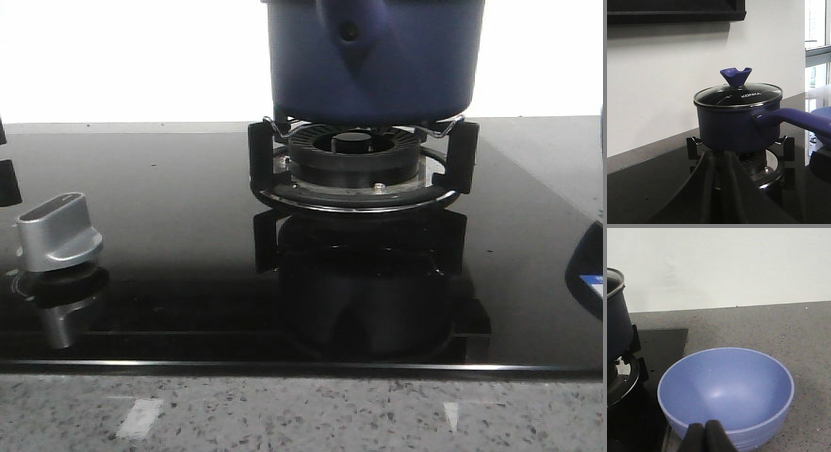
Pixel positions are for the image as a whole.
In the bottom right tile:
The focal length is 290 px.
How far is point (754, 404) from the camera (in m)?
0.376
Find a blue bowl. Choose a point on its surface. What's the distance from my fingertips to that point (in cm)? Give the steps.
Where the fingertips would meet: pixel (707, 443), depth: about 11.7 cm
Blue bowl: pixel (726, 389), depth: about 40.6 cm
Ahead = object depth - fingertip depth = 40.6 - 11.7 = 28.9 cm
Right of the fingertips: about 2.9 cm
Down from the fingertips: about 0.3 cm
Distance = sqrt(ahead^2 + right^2 + down^2) = sqrt(28.9^2 + 2.9^2 + 0.3^2) = 29.0 cm
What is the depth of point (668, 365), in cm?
49.5
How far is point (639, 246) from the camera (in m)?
0.603
